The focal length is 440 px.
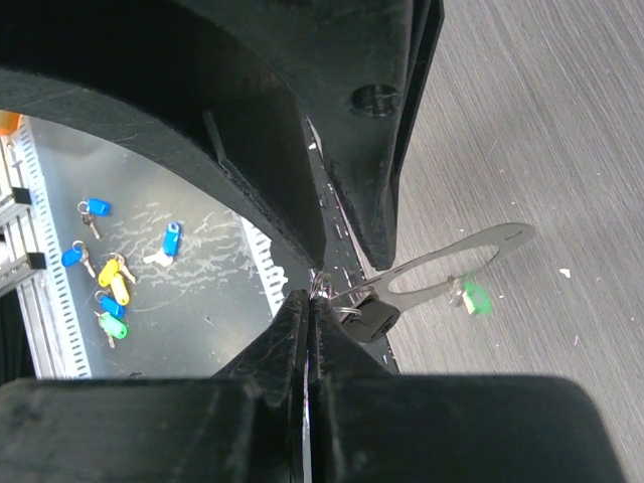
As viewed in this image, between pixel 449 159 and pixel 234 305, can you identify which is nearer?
pixel 449 159

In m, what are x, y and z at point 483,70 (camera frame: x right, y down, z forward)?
(0.168, -0.177, 0.454)

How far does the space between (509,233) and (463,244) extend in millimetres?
46

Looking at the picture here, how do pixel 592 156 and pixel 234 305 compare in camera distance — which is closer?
pixel 592 156

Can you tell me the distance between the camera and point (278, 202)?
117 mm

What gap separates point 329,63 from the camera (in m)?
0.063

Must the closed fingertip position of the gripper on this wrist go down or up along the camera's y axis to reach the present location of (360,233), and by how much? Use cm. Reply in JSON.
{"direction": "up", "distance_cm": 2.2}

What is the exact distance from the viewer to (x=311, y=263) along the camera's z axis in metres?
0.141

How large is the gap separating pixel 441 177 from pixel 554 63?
0.152 metres

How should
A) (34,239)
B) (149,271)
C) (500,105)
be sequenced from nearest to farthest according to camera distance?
(500,105) < (149,271) < (34,239)

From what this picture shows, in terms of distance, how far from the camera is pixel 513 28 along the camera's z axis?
1.455 feet

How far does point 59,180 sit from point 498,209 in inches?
25.99

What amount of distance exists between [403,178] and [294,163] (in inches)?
14.59

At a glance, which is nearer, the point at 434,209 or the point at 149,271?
the point at 434,209

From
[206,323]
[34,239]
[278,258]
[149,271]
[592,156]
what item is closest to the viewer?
[592,156]

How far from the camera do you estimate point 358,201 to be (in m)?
0.108

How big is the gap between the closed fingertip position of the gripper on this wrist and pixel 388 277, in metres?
0.340

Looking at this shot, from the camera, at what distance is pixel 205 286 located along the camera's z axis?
1.899 ft

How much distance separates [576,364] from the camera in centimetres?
41.4

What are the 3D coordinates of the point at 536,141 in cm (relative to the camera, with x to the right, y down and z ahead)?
(21.3, -9.9, 43.3)

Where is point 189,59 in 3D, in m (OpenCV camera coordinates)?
(-0.026, -0.036, 0.085)

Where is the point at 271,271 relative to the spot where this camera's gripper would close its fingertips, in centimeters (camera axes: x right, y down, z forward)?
(-5.9, 1.7, 39.2)

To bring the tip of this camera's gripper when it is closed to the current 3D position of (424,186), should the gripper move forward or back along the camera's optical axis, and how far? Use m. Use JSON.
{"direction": "forward", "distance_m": 0.326}

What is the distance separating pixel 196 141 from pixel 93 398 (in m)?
0.063

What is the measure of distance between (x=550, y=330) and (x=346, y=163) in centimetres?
40.8

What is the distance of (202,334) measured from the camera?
1.898ft

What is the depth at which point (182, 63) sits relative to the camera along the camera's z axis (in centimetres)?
8.3
